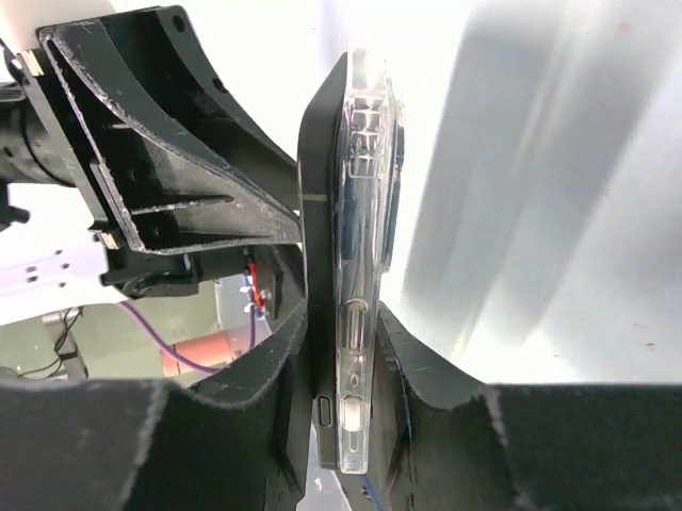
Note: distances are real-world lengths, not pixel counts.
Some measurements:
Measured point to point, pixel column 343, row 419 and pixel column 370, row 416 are 0.8 cm apart.
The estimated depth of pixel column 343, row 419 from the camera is 12.1 cm.
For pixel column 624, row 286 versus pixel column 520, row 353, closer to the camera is pixel column 624, row 286.
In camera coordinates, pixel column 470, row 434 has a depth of 3.7 cm.
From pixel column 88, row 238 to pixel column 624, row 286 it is 45.1 cm.
